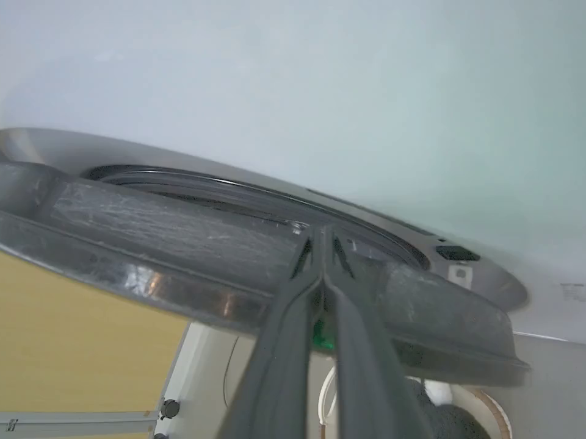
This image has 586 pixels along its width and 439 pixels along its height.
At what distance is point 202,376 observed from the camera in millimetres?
1133

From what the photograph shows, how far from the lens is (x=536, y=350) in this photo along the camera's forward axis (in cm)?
48.3

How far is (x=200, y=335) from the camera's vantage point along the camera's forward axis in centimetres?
121.4

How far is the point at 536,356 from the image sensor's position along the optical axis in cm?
48.0

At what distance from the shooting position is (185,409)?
1.131m

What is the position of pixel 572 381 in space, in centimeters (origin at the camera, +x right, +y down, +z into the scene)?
(45.2, 26.5, 43.4)

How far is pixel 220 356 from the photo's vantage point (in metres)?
1.101

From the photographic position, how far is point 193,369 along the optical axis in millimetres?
1193

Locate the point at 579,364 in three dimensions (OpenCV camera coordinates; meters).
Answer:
(0.464, 0.238, 0.435)

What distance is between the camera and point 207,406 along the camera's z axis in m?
1.042

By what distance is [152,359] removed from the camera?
1.105 meters

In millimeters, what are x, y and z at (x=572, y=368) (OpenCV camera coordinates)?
(456, 245, 440)
